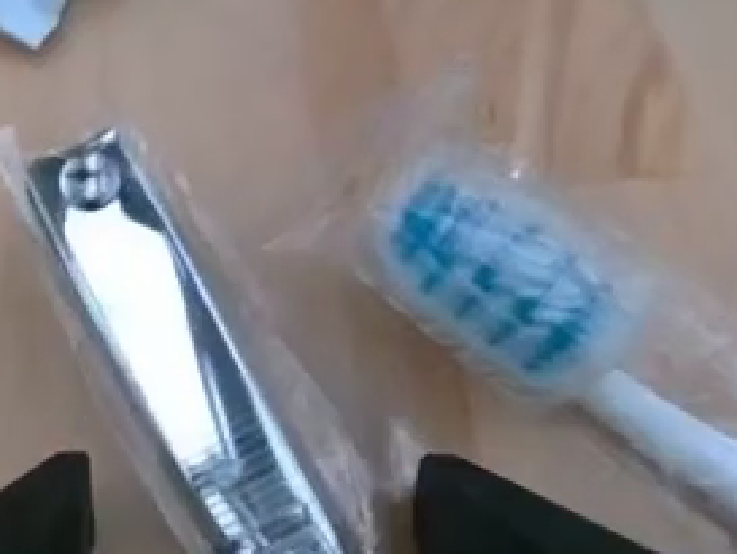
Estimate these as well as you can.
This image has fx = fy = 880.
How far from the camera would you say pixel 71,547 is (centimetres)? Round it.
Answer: about 9 centimetres
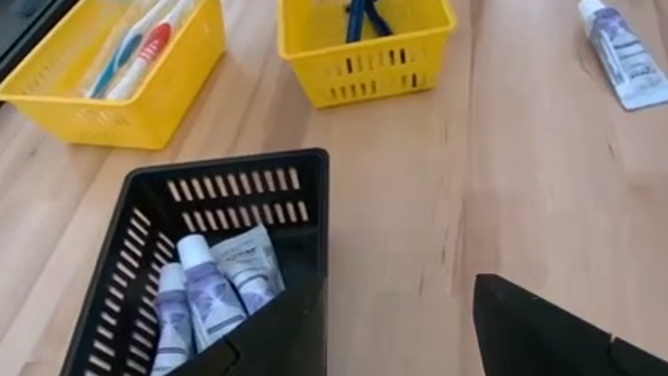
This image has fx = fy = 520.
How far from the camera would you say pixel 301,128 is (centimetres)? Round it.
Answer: about 37 centimetres
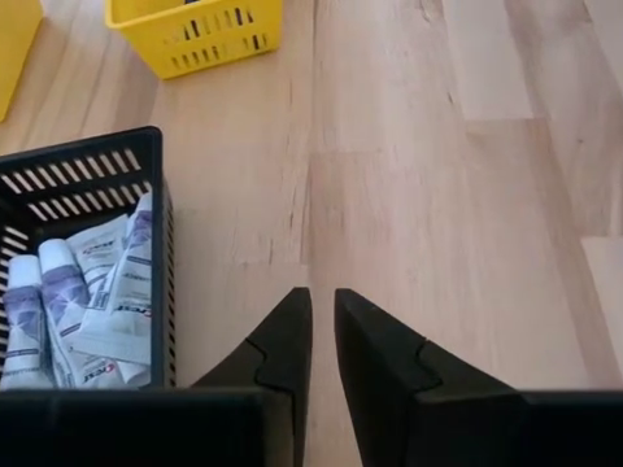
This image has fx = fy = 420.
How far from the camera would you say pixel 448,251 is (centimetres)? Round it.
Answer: about 22 centimetres
